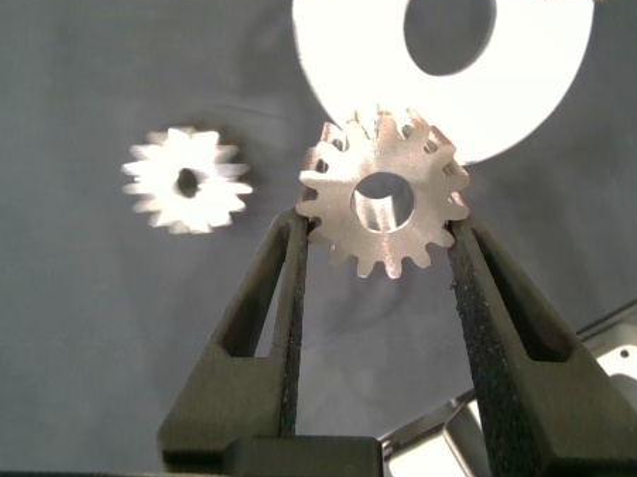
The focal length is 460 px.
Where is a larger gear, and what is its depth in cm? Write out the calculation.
Pixel: (387, 223)
Endpoints: (302, 194), (456, 194)
Span in the image = 456 - 302 = 154 px
Physical span ~ 3.8 cm
Distance from the camera = focal length * physical span / span in the image = 460 * 3.8 / 154 = 11.4 cm
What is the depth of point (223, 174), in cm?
20.6
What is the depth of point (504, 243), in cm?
27.0
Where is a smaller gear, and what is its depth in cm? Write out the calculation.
Pixel: (184, 171)
Endpoints: (187, 127), (187, 232)
Span in the image = 232 - 127 = 105 px
Physical span ~ 4.8 cm
Distance from the camera = focal length * physical span / span in the image = 460 * 4.8 / 105 = 21.0 cm
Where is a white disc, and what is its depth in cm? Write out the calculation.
Pixel: (487, 103)
Endpoints: (305, 72), (575, 72)
Span in the image = 575 - 305 = 270 px
Physical span ~ 13.5 cm
Distance from the camera = focal length * physical span / span in the image = 460 * 13.5 / 270 = 23.0 cm
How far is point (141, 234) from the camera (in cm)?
24.2
